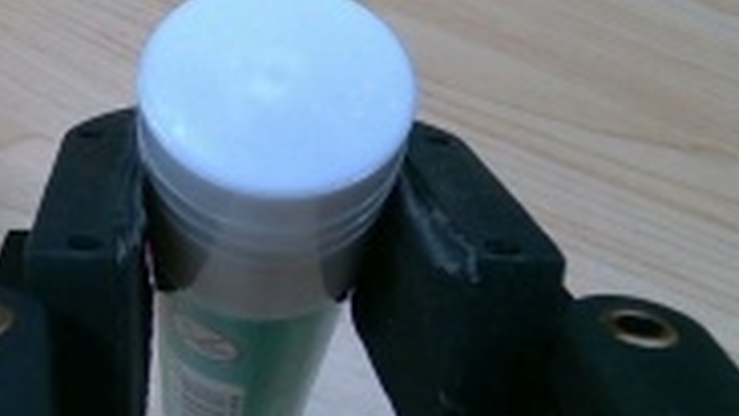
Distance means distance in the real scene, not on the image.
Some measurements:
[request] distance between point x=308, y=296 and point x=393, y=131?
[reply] About 2.1cm, straight-line.
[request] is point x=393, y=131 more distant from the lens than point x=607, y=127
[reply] No.
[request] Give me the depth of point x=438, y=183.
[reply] Looks like 9.2cm.
